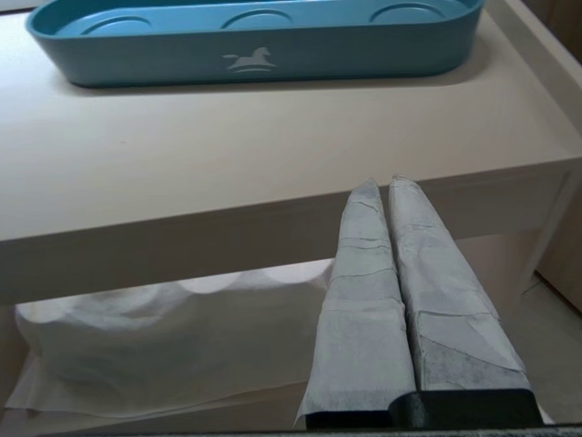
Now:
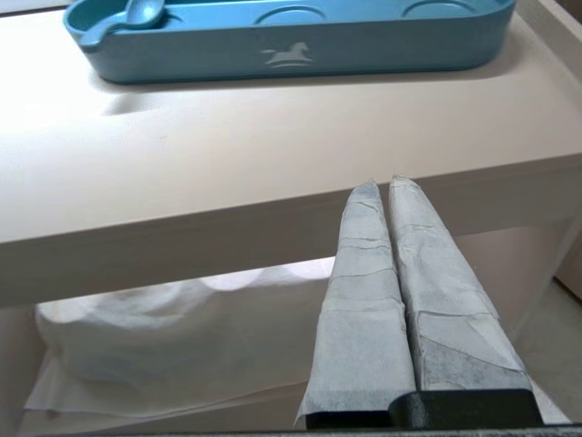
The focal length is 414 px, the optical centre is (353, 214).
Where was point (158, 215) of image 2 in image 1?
[106, 222]
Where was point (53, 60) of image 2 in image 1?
[24, 62]
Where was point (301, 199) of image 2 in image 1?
[250, 207]
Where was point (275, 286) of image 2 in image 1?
[253, 290]
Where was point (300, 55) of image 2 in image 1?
[262, 61]
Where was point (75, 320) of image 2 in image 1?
[53, 321]
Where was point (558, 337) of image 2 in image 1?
[550, 343]
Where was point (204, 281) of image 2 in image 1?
[181, 283]
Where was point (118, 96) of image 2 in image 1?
[81, 100]
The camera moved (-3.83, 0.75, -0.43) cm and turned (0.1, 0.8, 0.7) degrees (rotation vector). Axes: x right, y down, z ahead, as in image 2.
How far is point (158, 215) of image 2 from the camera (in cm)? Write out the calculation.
Match in image 1: (106, 222)
Lens distortion: small
With the camera's turn undone = (106, 222) rotated by (-0.1, -0.8, -0.7) degrees = (98, 226)
Shift in x = 98 - 158 = -60 px
Pixels from centre = 98 - 353 = -255 px
Depth = (focal length * move right - pixels from centre * move ahead) / shift = (414 * (-3.83) - (-255) * (-0.43)) / (-60) = (-1585.62 - 109.65) / (-60) = -1695.27 / (-60) = 28.3 cm
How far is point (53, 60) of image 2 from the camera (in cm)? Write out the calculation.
Match in image 1: (24, 62)
Lens distortion: small
With the camera's turn undone = (24, 62) rotated by (-0.1, -0.8, -0.7) degrees = (13, 65)
Shift in x = 13 - 53 = -40 px
Pixels from centre = 13 - 353 = -340 px
Depth = (focal length * move right - pixels from centre * move ahead) / shift = (414 * (-3.83) - (-340) * (-0.43)) / (-40) = (-1585.62 - 146.2) / (-40) = -1731.82 / (-40) = 43.3 cm
